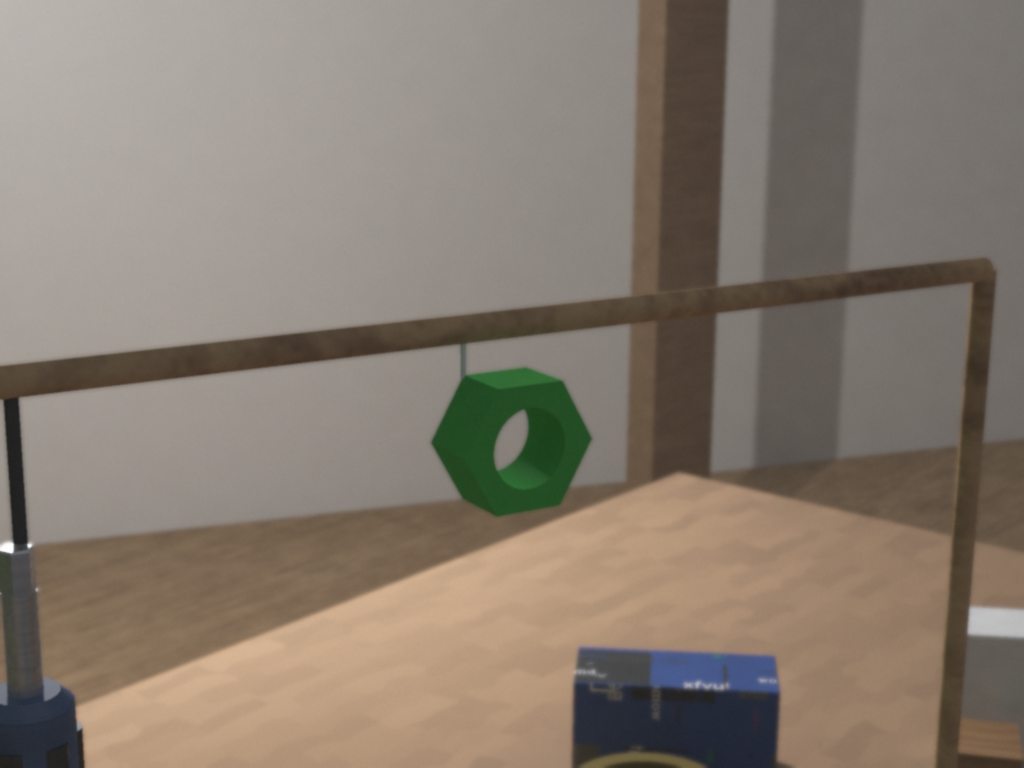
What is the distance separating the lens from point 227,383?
3433mm

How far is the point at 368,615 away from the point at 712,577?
1.009 ft

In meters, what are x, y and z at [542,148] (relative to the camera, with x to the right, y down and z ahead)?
(0.066, -0.511, 3.564)

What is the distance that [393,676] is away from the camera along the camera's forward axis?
4.026 feet

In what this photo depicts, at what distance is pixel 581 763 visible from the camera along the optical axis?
1053 millimetres

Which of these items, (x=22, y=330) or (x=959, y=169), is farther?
(x=959, y=169)

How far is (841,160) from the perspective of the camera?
383.6 cm

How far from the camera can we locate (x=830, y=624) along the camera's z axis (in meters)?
1.334

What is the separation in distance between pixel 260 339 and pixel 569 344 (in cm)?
332.7

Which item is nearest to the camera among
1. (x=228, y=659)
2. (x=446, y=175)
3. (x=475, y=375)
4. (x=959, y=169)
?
(x=475, y=375)

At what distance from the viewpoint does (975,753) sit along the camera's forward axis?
1003 millimetres

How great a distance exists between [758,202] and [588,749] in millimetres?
2858

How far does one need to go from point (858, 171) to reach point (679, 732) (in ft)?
9.822

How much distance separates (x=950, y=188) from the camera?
3961 mm

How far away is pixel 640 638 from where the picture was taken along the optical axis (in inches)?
51.26

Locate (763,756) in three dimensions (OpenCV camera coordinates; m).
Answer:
(0.159, 0.236, 1.039)

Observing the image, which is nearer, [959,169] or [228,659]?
[228,659]
